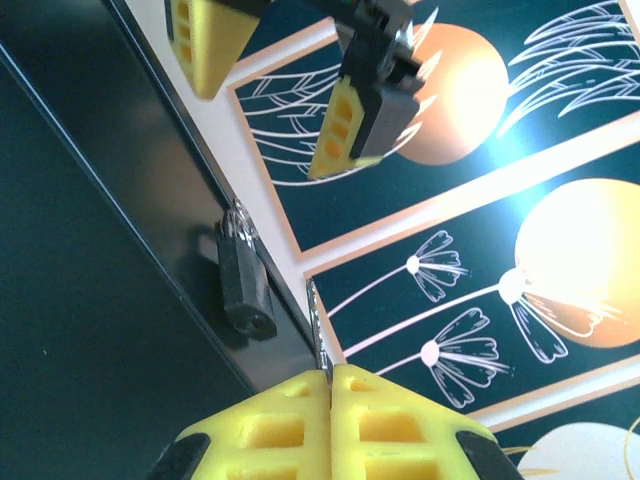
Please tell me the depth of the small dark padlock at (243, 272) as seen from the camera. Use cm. Approximately 13 cm
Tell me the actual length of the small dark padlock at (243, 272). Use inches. Approximately 2 in
